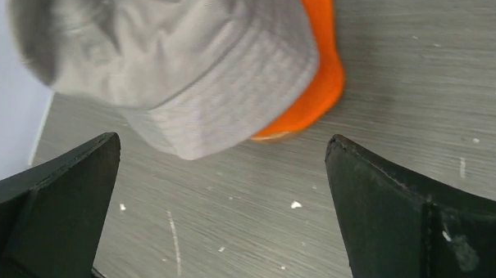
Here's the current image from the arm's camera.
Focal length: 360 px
Would 'it's to the left of the grey hat at [160, 20]' be a correct hint for locating the orange hat at [321, 94] in this photo?

no

Would a block dropped immediately to the image-right of the orange hat at [321, 94] crowd the space between the orange hat at [321, 94] and the grey hat at [160, 20]?

no

